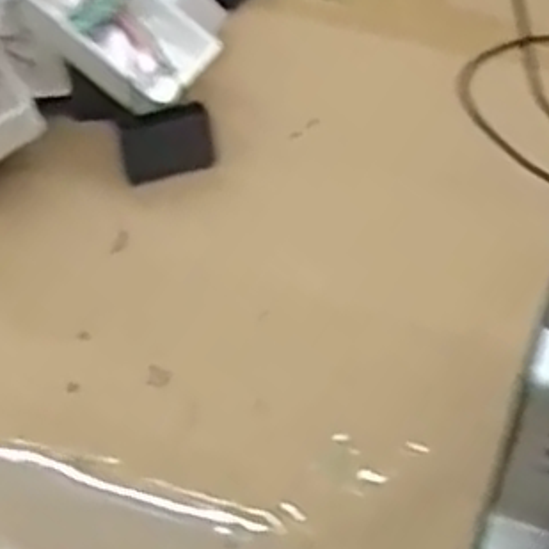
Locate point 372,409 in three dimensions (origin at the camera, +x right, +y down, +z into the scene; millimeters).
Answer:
(44, 61, 497)

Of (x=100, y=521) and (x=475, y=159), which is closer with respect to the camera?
(x=100, y=521)

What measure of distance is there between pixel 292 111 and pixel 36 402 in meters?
0.226

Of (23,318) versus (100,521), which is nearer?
(100,521)

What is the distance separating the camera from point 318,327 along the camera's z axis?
525 millimetres

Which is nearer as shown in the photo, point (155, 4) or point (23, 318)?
point (23, 318)

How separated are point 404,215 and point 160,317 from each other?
0.469ft

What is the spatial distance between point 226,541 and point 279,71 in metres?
0.299

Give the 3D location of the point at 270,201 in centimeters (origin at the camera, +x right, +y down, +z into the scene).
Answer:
(-0.2, -3.6, 57.3)

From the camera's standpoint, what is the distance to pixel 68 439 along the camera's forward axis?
0.473m

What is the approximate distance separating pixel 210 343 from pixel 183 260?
54mm

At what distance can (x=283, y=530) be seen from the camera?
44.1 cm

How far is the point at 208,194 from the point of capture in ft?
1.883

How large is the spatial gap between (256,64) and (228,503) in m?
0.287

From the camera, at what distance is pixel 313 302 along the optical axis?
1.754ft

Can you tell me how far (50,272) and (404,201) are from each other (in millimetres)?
184

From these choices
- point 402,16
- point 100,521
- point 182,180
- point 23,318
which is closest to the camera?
point 100,521

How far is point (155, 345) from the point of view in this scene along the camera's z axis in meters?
0.506

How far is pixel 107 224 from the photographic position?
21.84 inches

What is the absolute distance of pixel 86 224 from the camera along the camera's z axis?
21.82 inches

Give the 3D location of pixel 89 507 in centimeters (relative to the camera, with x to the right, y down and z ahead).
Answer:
(-7.5, 9.4, 44.6)

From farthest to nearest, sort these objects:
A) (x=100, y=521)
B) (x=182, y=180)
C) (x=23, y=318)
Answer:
1. (x=182, y=180)
2. (x=23, y=318)
3. (x=100, y=521)

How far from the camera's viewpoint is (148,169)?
577 millimetres
